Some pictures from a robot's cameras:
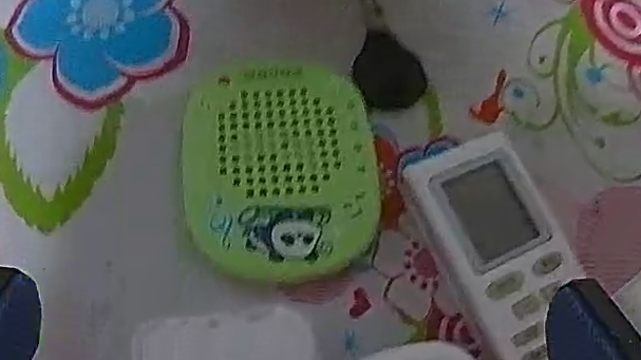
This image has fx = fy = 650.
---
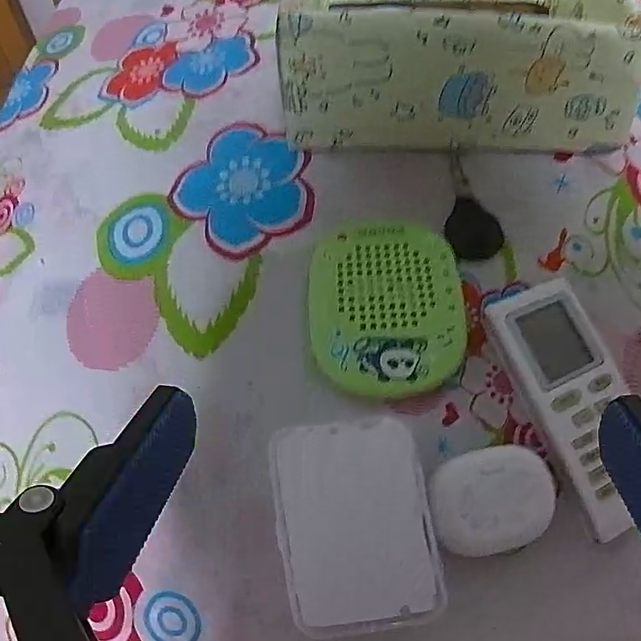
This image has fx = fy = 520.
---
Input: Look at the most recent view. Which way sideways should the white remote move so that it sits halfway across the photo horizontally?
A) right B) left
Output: B
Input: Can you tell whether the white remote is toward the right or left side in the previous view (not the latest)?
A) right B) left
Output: A
